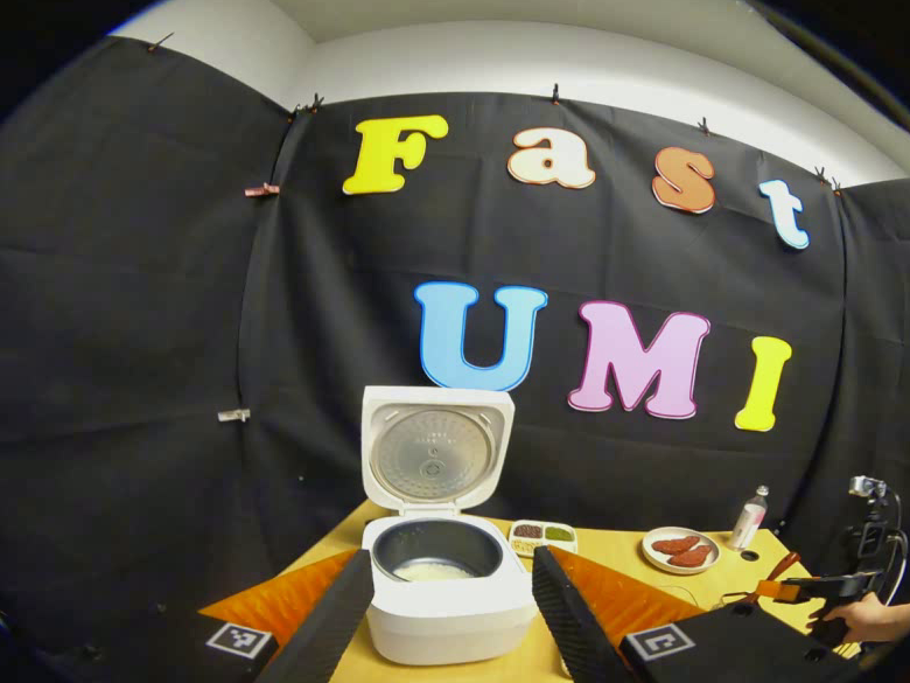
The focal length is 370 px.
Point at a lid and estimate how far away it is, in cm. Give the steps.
Location: (433, 430)
Endpoints: (362, 448), (504, 448)
Apparent size = 504 - 362 = 142 px
Real size: about 23.7 cm
Distance from the camera = focal length * real size / apparent size = 370 * 23.7 / 142 = 61.8 cm
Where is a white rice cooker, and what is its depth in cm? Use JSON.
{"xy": [454, 611], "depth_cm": 35.1}
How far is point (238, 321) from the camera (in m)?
0.925
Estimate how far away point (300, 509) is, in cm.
101.3
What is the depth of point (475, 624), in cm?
35.1
